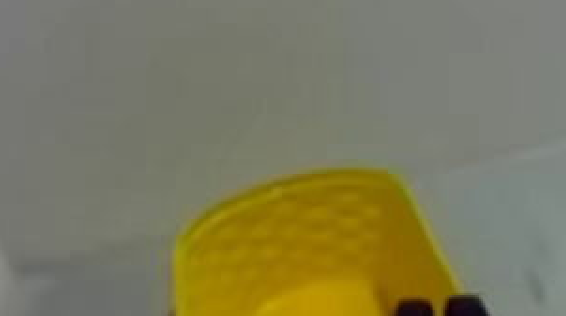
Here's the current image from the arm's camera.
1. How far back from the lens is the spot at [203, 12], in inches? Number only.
26.4
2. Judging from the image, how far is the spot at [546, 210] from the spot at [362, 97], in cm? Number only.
21.1
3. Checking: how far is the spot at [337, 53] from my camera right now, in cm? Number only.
69.8
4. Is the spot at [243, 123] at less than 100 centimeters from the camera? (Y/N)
Y
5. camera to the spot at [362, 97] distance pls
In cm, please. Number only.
72.0
